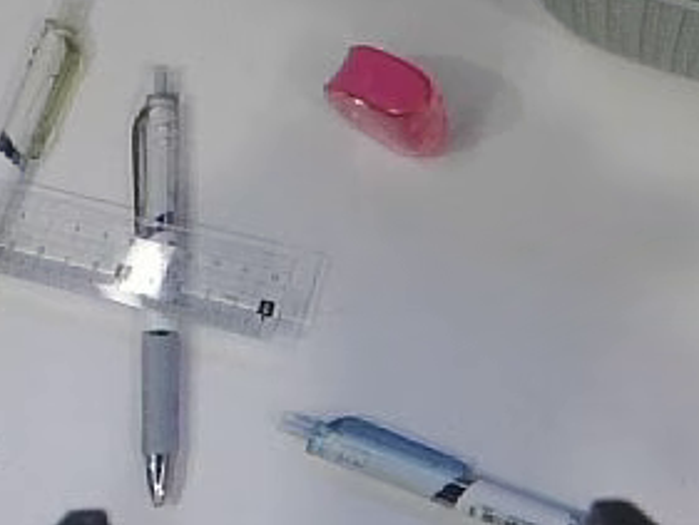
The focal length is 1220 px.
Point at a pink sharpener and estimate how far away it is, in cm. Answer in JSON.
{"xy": [379, 93], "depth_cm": 37.8}
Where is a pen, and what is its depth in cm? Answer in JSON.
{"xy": [36, 108], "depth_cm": 42.4}
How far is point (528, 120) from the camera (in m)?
0.405
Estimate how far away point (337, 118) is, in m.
0.415
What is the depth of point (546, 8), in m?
0.408
